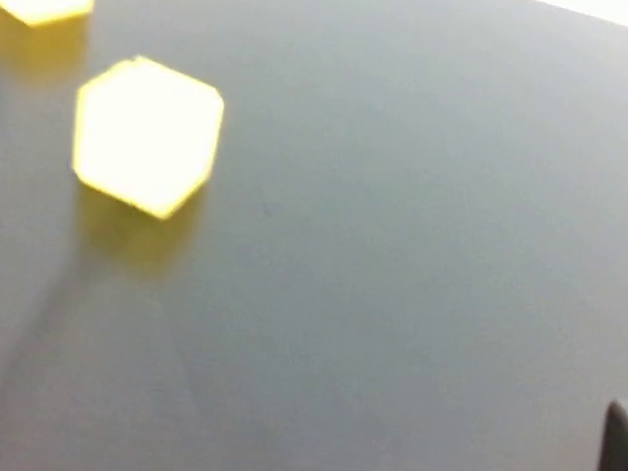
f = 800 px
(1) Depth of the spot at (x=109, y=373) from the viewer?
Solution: 0.241 m
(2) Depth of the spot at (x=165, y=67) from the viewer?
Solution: 0.371 m
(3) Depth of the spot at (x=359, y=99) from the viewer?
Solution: 0.395 m
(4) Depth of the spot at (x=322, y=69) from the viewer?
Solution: 0.407 m
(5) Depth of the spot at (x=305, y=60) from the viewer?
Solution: 0.409 m
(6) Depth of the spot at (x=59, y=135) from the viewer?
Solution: 0.315 m
